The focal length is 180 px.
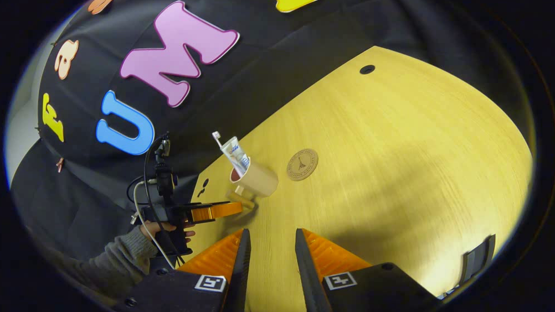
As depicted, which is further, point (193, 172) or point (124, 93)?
point (193, 172)

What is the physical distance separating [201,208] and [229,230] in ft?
0.586

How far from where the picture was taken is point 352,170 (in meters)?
0.293

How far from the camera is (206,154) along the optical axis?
2.563 feet

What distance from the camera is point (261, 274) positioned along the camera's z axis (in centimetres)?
27.8

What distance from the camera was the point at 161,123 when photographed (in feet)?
1.936

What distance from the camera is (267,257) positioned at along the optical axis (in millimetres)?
299

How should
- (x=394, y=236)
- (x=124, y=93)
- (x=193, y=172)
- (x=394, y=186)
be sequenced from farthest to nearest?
(x=193, y=172) → (x=124, y=93) → (x=394, y=186) → (x=394, y=236)

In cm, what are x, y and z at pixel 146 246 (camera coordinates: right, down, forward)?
(-25.0, 20.2, 22.9)

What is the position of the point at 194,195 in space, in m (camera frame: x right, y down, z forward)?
(-0.416, 0.226, 0.809)

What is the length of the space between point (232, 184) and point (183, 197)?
50.6 cm

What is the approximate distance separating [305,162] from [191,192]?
77.6 centimetres

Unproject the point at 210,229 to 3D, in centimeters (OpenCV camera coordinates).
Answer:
(-22.1, 28.2, 51.5)

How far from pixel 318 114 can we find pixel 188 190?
0.820 metres

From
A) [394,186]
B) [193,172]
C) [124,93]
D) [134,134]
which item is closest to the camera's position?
[394,186]

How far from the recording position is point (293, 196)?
0.359m

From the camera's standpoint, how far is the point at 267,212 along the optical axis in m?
0.381

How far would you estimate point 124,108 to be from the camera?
481 millimetres

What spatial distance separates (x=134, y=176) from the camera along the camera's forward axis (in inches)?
30.67

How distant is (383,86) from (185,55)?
1.873 feet

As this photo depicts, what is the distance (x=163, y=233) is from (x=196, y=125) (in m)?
0.509

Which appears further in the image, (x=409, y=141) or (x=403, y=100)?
(x=403, y=100)

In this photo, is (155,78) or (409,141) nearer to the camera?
(409,141)
